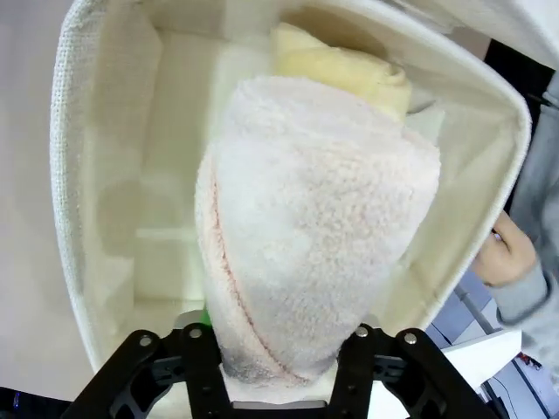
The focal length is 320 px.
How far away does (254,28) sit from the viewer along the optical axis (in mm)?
166

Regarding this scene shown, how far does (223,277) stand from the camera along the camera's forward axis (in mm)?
98

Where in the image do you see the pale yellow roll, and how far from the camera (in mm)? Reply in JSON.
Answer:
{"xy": [341, 70], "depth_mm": 140}

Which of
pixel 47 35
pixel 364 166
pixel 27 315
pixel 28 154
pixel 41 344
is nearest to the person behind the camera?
pixel 364 166

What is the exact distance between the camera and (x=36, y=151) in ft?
0.59

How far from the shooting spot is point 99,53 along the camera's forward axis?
0.284 ft

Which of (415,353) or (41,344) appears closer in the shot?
(415,353)

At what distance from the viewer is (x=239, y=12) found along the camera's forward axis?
15.2 centimetres

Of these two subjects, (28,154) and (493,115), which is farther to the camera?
(28,154)

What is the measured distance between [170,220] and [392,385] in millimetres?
194

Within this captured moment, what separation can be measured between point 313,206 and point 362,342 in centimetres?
5.7

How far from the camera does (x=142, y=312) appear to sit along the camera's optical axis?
0.26 m

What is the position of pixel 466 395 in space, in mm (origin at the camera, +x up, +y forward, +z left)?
(-55, 74, -57)

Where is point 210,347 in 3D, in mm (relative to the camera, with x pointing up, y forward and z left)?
(-45, 100, 24)

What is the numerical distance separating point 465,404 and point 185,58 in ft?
0.72

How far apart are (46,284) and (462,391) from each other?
329mm

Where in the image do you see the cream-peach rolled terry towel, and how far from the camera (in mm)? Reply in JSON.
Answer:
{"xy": [314, 219], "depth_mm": 83}

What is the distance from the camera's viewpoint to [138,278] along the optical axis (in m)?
0.25

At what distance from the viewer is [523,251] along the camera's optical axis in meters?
0.25
